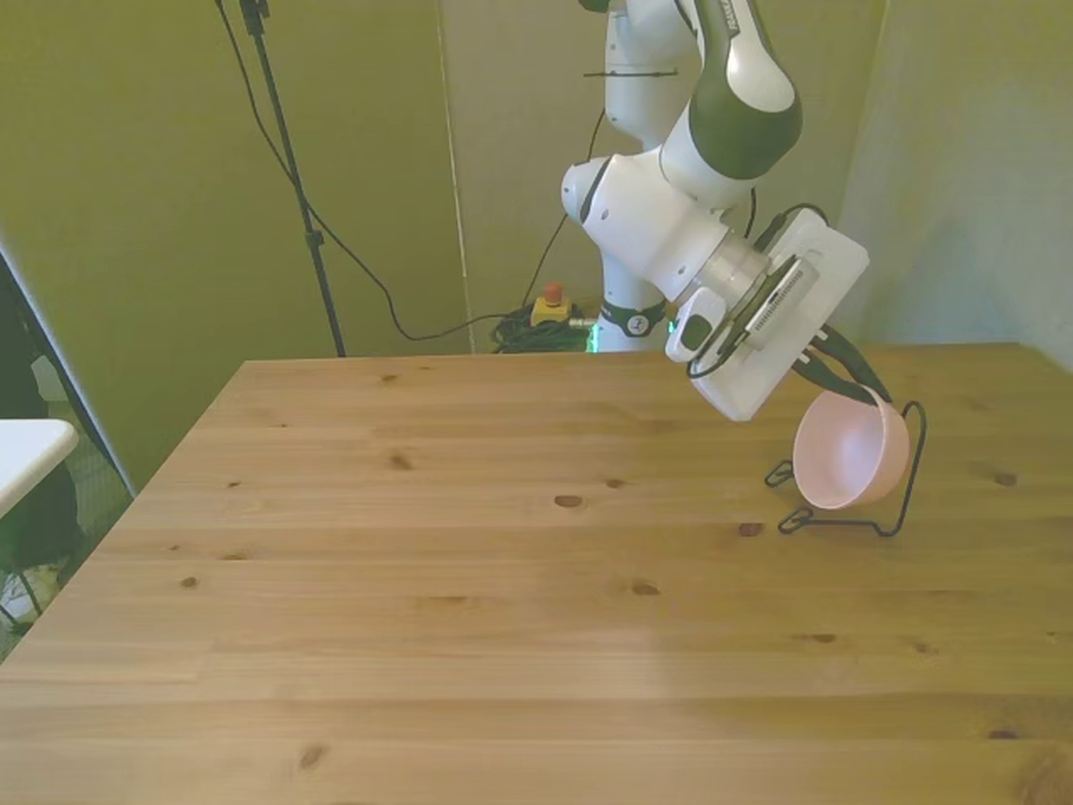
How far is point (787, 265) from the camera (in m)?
0.61
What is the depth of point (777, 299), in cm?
62.0
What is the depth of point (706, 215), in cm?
63.6
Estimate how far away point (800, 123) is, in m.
0.57
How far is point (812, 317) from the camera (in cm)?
61.6
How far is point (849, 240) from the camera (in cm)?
61.0
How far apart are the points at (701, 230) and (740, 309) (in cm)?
8.0
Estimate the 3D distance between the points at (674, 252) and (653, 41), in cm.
28.4
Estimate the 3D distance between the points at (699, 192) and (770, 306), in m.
0.12
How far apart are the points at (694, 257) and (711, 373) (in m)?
0.11
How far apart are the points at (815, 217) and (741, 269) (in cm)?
10.1
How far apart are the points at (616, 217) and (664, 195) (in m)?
0.05
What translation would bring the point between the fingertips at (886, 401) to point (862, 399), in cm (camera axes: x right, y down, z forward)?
-2.6, -0.2, -0.8
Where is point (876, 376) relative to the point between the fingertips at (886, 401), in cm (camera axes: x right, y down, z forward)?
-1.5, -2.3, -1.1
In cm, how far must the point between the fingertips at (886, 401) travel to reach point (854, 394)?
3.6
